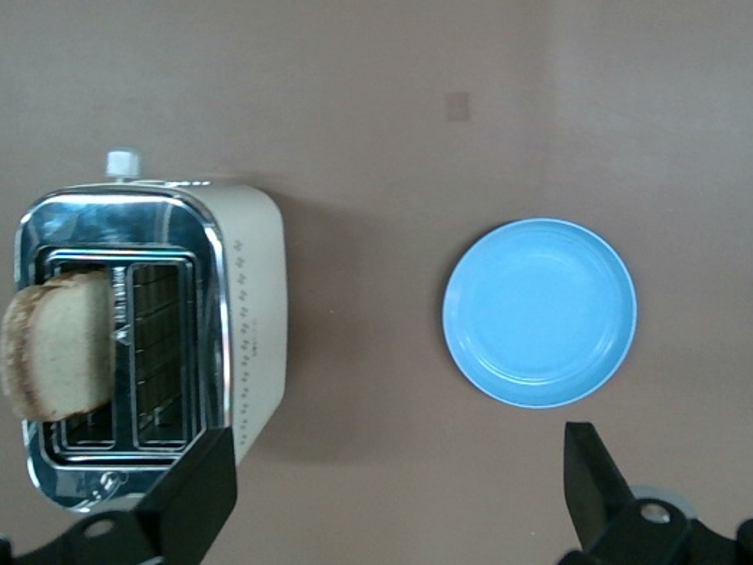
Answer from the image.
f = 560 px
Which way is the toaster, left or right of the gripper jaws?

It's left for the toaster.

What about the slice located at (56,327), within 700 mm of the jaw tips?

Yes

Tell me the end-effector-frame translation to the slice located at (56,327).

The TCP reaches the slice located at (56,327) after a tool-frame translation of 249 mm to the left, 24 mm down and 207 mm forward.

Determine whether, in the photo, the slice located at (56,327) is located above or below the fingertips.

In the photo, the slice located at (56,327) is above the fingertips.

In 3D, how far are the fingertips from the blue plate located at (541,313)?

436 mm, roughly.

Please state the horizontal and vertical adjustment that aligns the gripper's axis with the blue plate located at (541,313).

It's 117 mm to the right and 65 mm down.

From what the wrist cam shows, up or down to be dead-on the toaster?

Up in the wrist-cam view.

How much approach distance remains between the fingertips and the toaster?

About 232 mm.

